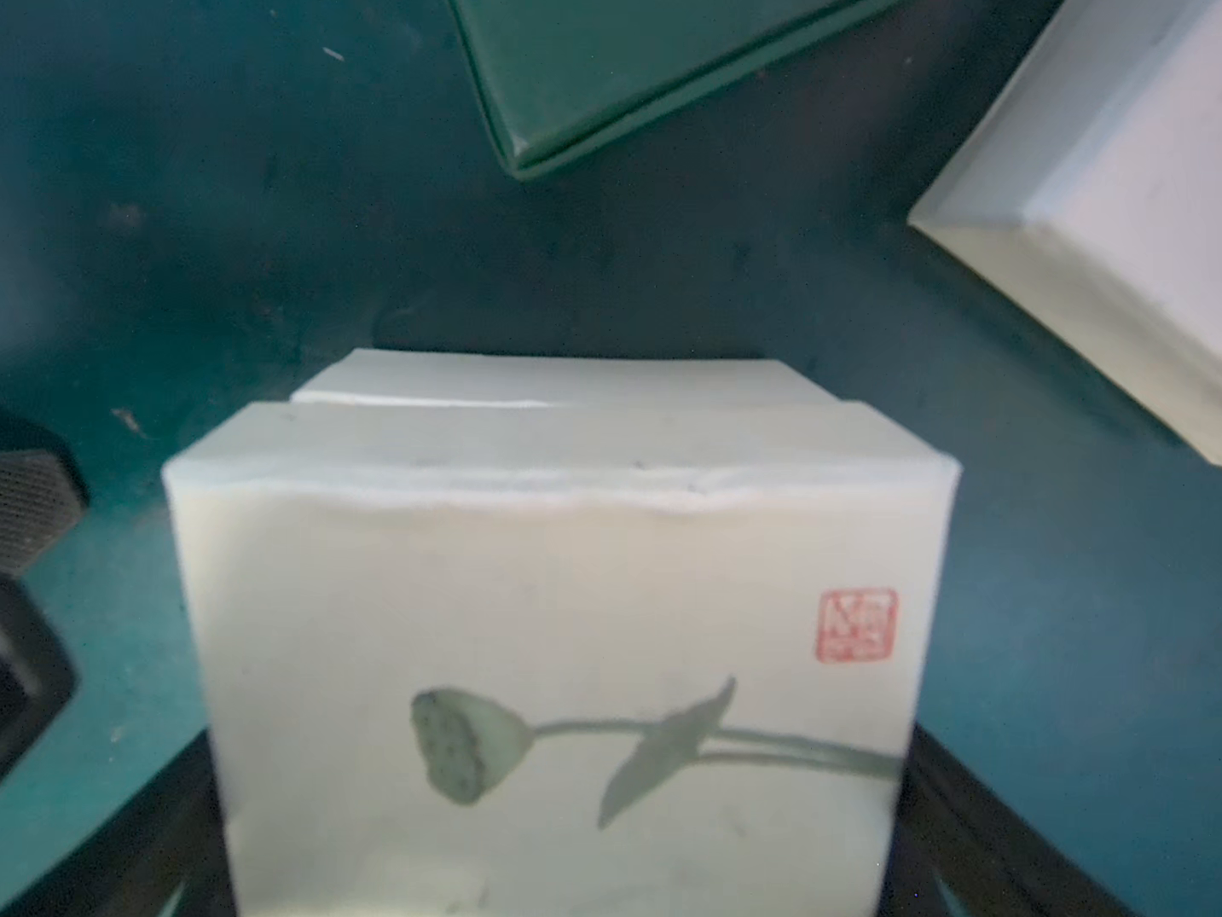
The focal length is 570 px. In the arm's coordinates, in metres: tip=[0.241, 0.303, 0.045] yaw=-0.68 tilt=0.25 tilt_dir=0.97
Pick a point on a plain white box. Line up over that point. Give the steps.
Plain white box: pixel (1190, 211)
Spot straight below the gripper: (546, 721)
Gap right in the image ≈ 0.086 m
Gap up in the image ≈ 0.077 m
Image right, in the arm's axes = (cos(yaw), sin(yaw)) = (cos(-0.68), sin(-0.68)) = (0.778, -0.629)
Image up, in the arm's axes = (-sin(yaw), cos(yaw)) = (0.629, 0.778)
Move = gap right × image right + gap up × image up = 0.086 × (0.778, -0.629) + 0.077 × (0.629, 0.778) = (0.115, 0.006) m
Target = tip + move = (0.241, 0.303) + (0.115, 0.006) = (0.356, 0.309) m
Length of the move = √(0.115² + 0.006²) = 0.115 m
Lined up before moving (within 0.02 m)? 0.115 ≥ 0.02, so no
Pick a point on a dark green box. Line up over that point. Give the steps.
Dark green box: pixel (702, 14)
Spot straight below the gripper: (546, 721)
Gap right in the image ≈ 0.018 m
Gap up in the image ≈ 0.098 m
Image right, in the arm's axes = (cos(yaw), sin(yaw)) = (cos(-0.68), sin(-0.68)) = (0.778, -0.629)
Image up, in the arm's axes = (-sin(yaw), cos(yaw)) = (0.629, 0.778)
Move = gap right × image right + gap up × image up = 0.018 × (0.778, -0.629) + 0.098 × (0.629, 0.778) = (0.076, 0.065) m
Target = tip + move = (0.241, 0.303) + (0.076, 0.065) = (0.317, 0.368) m
Length of the move = √(0.076² + 0.065²) = 0.100 m
Lined up before moving (within 0.02 m)? 0.100 ≥ 0.02, so no
